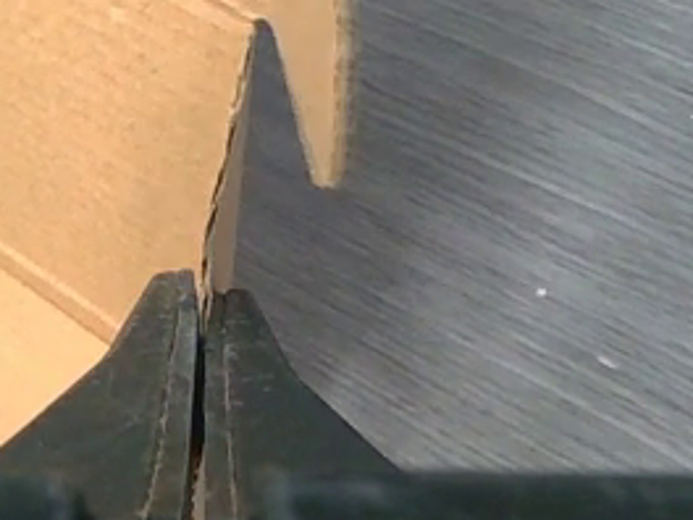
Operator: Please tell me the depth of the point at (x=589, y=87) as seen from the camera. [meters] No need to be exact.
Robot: About 0.26 m.
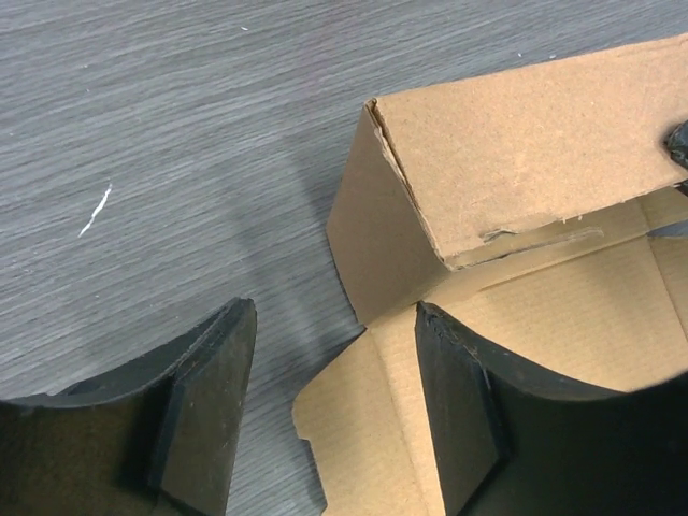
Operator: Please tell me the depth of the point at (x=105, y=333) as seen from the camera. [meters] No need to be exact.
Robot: About 0.17 m.
